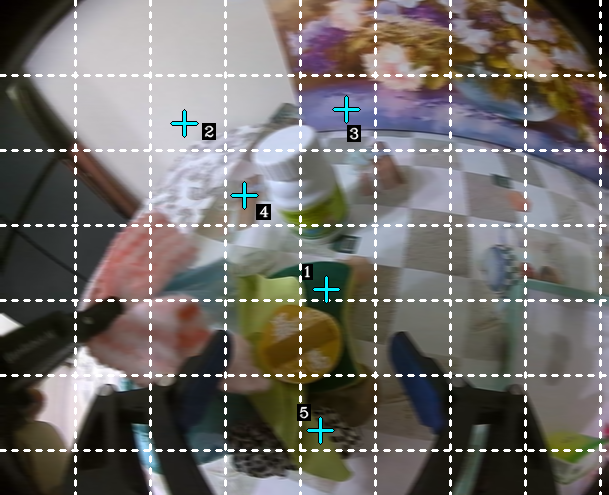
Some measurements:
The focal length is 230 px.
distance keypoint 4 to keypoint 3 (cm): 19.2
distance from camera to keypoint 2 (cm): 48.4
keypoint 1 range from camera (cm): 16.7
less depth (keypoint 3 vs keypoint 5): keypoint 5
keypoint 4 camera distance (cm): 29.1
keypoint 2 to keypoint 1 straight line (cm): 62.7
